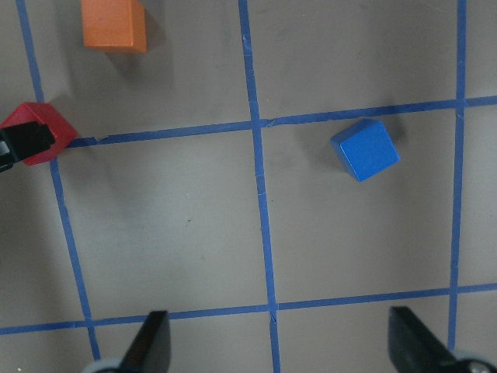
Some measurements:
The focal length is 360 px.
Answer right or left: which side of the gripper is the red block at pixel x=28, y=112 on in the image?
left
Based on this photo, does the end effector appear right of the blue block at pixel x=365, y=148? Return a boolean.
False
i'm wondering: would 40 centimeters forward take the fingertips past the red block at pixel x=28, y=112? Return a boolean.
True
